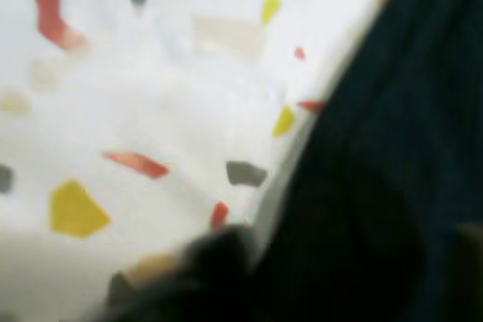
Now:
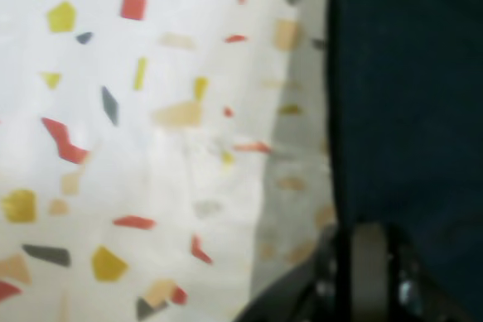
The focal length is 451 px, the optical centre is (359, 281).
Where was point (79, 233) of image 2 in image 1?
[39, 150]
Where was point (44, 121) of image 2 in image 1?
out of view
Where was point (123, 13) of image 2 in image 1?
out of view
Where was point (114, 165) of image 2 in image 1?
[123, 69]
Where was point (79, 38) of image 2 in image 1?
out of view
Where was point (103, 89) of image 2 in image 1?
out of view
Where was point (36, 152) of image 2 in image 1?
out of view
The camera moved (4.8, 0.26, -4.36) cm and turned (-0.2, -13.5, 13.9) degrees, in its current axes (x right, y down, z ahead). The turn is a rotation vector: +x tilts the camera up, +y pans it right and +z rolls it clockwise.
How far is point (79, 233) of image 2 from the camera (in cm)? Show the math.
Match in image 1: (39, 150)
Lens distortion: small
Without the rotation = (39, 150) rotated by (0.2, 13.5, -13.9) degrees = (159, 224)
Shift in x = 159 - 79 = 80 px
Pixels from centre = 159 - 359 = -200 px
Depth = (focal length * move right - pixels from centre * move ahead) / shift = (451 * 4.8 - (-200) * (-4.36)) / 80 = (2164.8 - 872) / 80 = 1292.8 / 80 = 16.2 cm
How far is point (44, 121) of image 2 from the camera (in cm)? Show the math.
Match in image 1: out of view, so can't triangulate
Estimated depth ~ 16.2 cm
